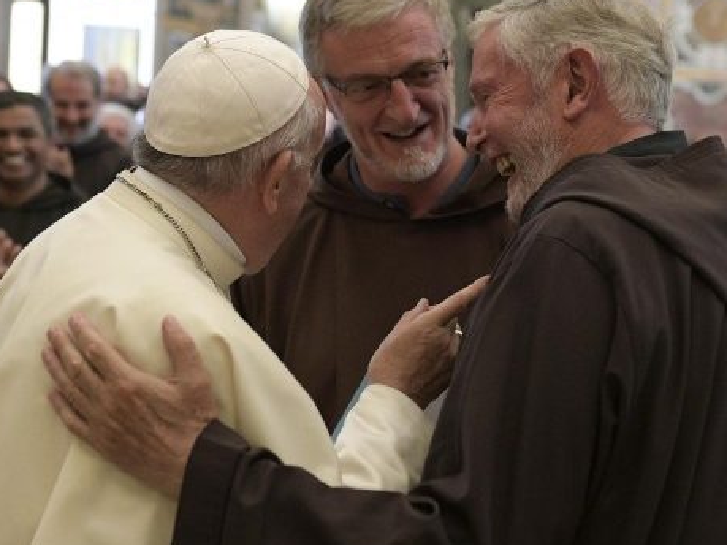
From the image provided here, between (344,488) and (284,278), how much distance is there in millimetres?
1142

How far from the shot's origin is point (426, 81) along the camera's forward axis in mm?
2739

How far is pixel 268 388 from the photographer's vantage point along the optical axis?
6.01 feet

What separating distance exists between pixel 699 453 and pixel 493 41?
2.17ft

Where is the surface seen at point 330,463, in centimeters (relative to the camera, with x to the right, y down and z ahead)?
(-5, 26, 185)

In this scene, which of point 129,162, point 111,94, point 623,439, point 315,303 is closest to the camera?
point 623,439

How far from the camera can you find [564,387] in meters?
1.67

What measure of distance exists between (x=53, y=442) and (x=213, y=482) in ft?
0.86

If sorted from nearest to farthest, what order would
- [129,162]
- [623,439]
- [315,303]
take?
[623,439] → [315,303] → [129,162]

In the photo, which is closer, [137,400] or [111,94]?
[137,400]

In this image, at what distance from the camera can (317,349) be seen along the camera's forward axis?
2.72m

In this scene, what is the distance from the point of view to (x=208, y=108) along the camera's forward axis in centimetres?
196

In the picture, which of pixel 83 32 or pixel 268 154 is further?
pixel 83 32

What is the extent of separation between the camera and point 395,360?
2017mm

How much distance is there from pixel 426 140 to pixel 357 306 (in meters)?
0.37

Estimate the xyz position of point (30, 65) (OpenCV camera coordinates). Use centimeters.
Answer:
(-265, -165, 1083)

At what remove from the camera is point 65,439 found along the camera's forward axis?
1853 millimetres

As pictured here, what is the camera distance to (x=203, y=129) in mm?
1957

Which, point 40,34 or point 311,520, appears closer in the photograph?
point 311,520

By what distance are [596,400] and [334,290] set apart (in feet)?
3.92

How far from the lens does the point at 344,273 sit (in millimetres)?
2817

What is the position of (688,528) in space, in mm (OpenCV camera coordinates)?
(427, 337, 1742)

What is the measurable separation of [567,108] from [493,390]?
0.45 metres
